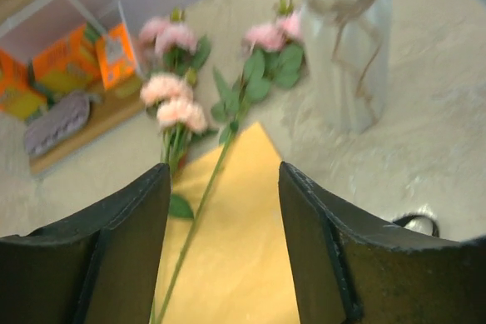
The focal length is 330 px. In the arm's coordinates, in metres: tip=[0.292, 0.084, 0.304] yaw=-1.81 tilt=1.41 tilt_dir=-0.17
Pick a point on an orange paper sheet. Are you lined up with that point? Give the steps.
Orange paper sheet: pixel (235, 281)
Spot straight below the gripper: (318, 259)
Gap right in the picture ≈ -0.103 m
Gap up in the picture ≈ -0.022 m
Picture right, in the arm's axes = (cos(yaw), sin(yaw)) = (cos(-1.81), sin(-1.81)) = (-0.237, -0.972)
Picture up, in the arm's axes = (-sin(yaw), cos(yaw)) = (0.972, -0.237)
Move = gap right × picture right + gap up × picture up = -0.103 × (-0.237, -0.972) + (-0.022) × (0.972, -0.237) = (0.003, 0.105) m
Goal = tip + move = (0.292, 0.084) + (0.003, 0.105) = (0.295, 0.189) m
Distance to move = √(0.003² + 0.105²) = 0.105 m
Lined up (within 0.02 m)? 0.105 ≥ 0.02, so no
